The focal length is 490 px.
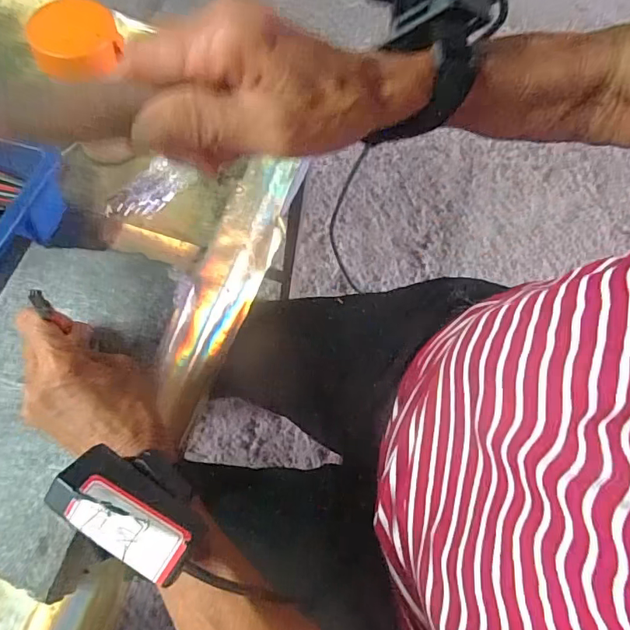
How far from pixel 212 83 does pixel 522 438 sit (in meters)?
0.215

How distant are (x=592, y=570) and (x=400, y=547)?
145 millimetres

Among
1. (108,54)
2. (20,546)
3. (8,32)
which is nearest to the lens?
(20,546)

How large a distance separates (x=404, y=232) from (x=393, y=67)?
98.0 centimetres

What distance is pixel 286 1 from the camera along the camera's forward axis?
1.588 metres

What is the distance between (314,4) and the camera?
5.292 ft

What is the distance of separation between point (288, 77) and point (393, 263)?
0.981 meters

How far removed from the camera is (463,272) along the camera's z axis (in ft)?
3.762

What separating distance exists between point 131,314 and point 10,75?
0.366 metres

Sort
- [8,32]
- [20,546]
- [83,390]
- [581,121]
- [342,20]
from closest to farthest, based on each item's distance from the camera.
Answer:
[83,390] → [20,546] → [581,121] → [8,32] → [342,20]

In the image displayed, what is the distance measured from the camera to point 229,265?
47.5 centimetres

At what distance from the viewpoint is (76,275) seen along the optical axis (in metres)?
0.378

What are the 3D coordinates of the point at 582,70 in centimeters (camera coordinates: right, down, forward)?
(14.4, -13.3, 28.7)

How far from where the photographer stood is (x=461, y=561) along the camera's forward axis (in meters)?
0.261

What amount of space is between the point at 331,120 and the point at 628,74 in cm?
19.8

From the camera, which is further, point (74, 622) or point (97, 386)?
point (74, 622)

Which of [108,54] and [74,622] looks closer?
[74,622]

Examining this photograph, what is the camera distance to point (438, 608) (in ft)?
0.870

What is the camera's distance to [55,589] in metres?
0.294

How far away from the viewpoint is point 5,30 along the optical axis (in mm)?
549

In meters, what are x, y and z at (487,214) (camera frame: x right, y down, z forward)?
(0.403, -0.237, 1.218)

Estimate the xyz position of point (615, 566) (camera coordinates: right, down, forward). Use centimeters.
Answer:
(10.7, 9.1, 18.3)

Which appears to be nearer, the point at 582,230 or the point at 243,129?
the point at 243,129
